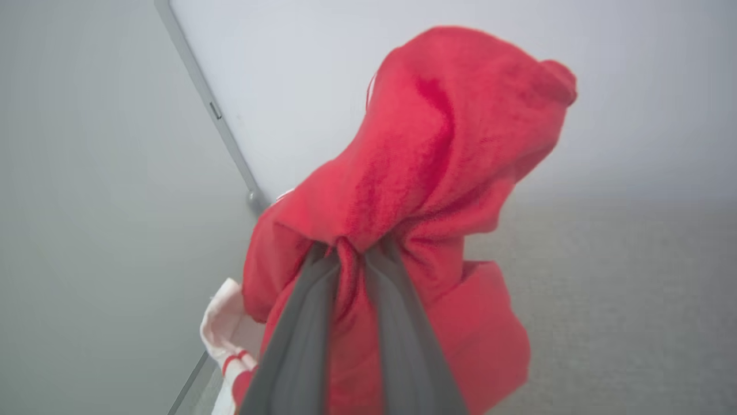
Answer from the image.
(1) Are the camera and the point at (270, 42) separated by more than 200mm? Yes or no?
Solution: yes
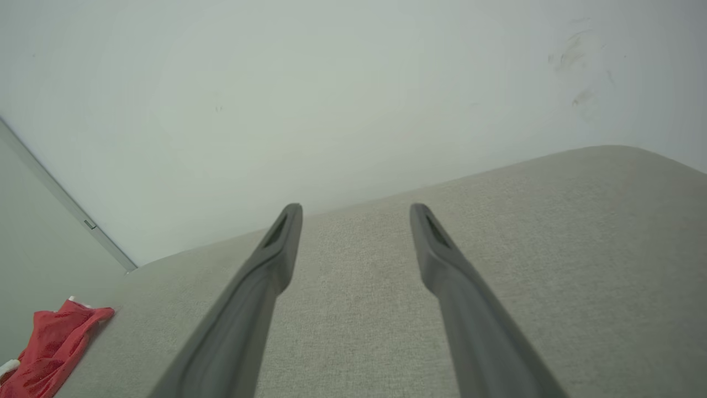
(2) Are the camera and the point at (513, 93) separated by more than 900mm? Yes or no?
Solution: no
